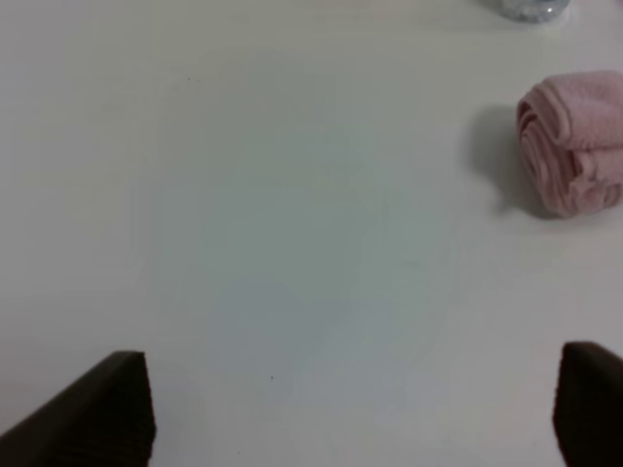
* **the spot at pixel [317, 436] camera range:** 34.7 centimetres
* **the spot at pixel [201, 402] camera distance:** 35.8 centimetres
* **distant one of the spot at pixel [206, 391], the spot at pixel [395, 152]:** the spot at pixel [395, 152]
